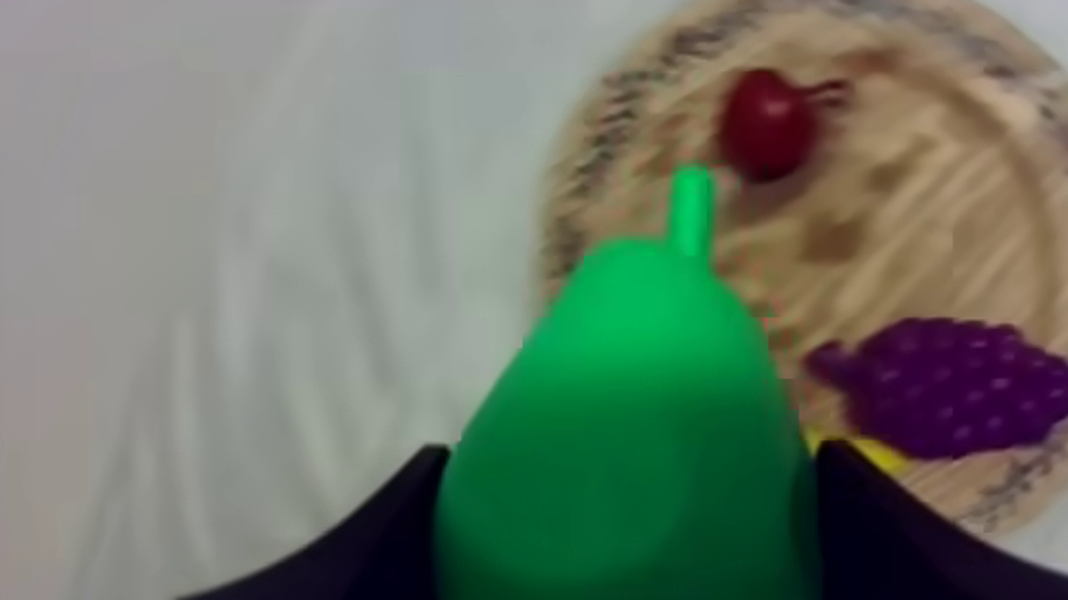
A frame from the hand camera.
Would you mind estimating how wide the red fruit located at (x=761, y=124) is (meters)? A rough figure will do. I'd estimate 0.05 meters.
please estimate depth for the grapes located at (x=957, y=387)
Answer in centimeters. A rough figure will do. 31 centimeters or so.
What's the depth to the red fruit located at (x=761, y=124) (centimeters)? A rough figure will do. Approximately 34 centimeters.
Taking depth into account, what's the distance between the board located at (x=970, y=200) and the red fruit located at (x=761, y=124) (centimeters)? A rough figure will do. Approximately 12 centimeters.
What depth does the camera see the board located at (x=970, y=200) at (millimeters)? About 354 millimeters.
